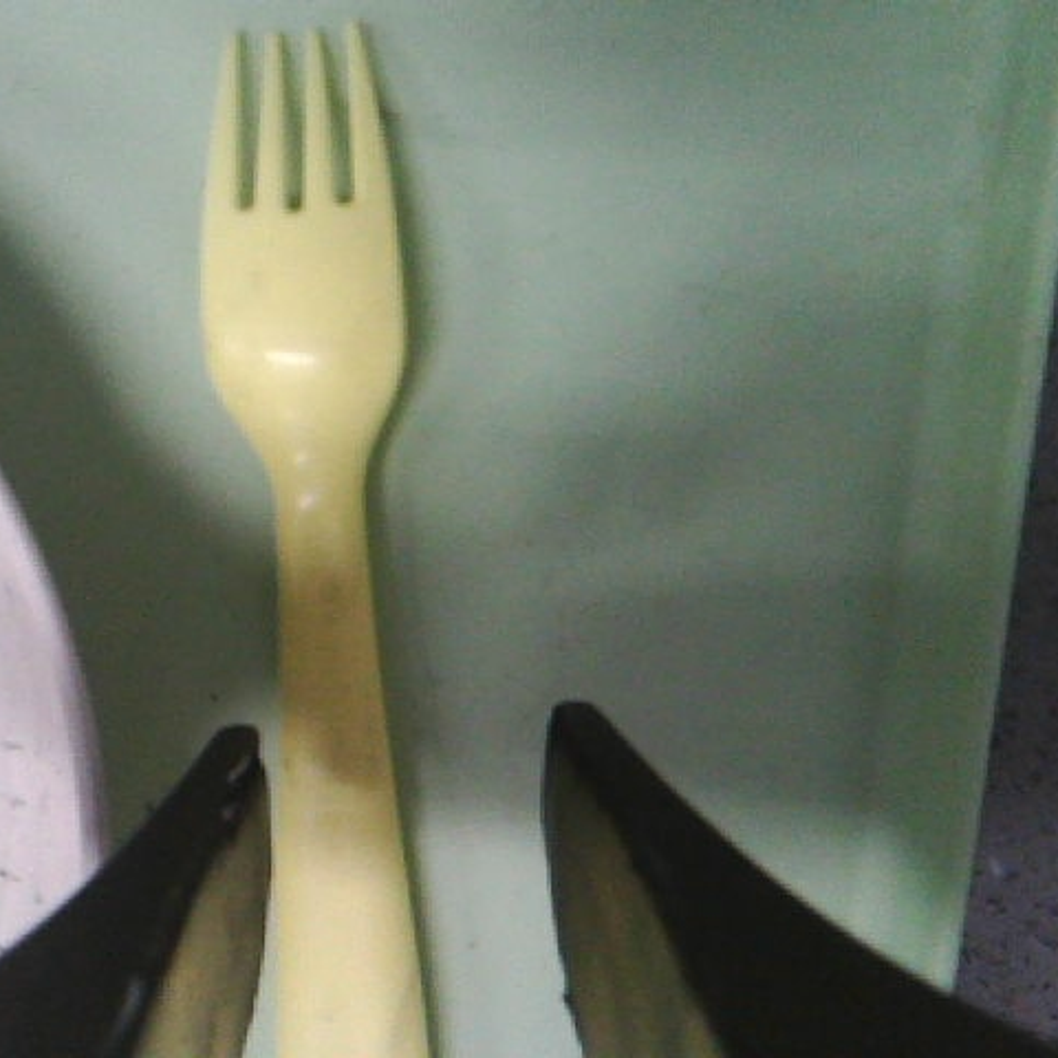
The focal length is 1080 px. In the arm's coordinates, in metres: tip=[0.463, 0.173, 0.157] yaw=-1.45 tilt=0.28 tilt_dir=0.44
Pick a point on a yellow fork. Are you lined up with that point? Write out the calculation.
Yellow fork: pixel (303, 281)
Going straight down, the gripper lands at: (444, 710)
Gap right in the picture ≈ -0.015 m
Gap up in the picture ≈ 0.058 m
Picture right, in the arm's axes = (cos(yaw), sin(yaw)) = (cos(-1.45), sin(-1.45)) = (0.121, -0.993)
Picture up, in the arm's axes = (-sin(yaw), cos(yaw)) = (0.993, 0.121)
Move = gap right × picture right + gap up × picture up = -0.015 × (0.121, -0.993) + 0.058 × (0.993, 0.121) = (0.056, 0.022) m
New position = tip + move = (0.463, 0.173) + (0.056, 0.022) = (0.519, 0.195) m
Distance to move = √(0.056² + 0.022²) = 0.060 m
Lined up (within 0.02 m)? 0.060 ≥ 0.02, so no
